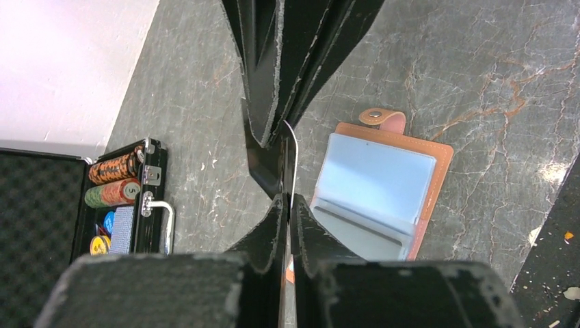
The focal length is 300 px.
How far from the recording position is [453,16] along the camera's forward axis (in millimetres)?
240

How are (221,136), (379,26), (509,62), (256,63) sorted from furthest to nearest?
1. (221,136)
2. (379,26)
3. (509,62)
4. (256,63)

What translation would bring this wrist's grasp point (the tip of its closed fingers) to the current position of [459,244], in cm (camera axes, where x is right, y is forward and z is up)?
(11.8, 5.9, -3.8)

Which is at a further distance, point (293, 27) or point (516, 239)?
point (516, 239)

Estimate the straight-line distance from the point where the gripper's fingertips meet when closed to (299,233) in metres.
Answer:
0.056

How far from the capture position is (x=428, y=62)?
9.65 inches

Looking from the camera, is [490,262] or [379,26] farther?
[379,26]

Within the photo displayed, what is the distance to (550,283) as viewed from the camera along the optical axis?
0.183m

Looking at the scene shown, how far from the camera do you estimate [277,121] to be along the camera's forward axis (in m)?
0.137

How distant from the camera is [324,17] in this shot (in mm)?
110

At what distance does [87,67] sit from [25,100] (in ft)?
0.380

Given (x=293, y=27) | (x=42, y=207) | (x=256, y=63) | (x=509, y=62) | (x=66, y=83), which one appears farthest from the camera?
(x=66, y=83)

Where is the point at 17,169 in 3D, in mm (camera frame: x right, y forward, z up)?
(-475, 503, -8)

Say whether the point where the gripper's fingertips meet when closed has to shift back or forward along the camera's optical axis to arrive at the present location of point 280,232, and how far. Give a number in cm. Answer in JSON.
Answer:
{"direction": "back", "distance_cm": 5.5}

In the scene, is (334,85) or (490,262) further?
(334,85)

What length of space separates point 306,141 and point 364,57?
0.099 meters

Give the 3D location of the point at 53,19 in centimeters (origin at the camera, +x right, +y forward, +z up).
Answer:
(-41.9, 51.0, 25.4)

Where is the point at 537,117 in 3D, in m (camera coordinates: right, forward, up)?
(0.161, 0.194, 0.032)

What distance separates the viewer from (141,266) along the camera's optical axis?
33mm

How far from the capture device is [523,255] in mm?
185

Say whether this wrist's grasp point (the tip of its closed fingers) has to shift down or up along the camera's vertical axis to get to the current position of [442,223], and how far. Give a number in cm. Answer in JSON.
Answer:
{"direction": "down", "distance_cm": 2.5}

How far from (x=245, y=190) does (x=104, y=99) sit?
45.3 centimetres

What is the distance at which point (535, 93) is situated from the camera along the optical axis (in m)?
0.197

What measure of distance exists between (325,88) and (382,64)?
60mm

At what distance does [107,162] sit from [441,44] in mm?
521

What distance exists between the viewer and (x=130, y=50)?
1.989 feet

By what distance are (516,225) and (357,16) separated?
0.170 meters
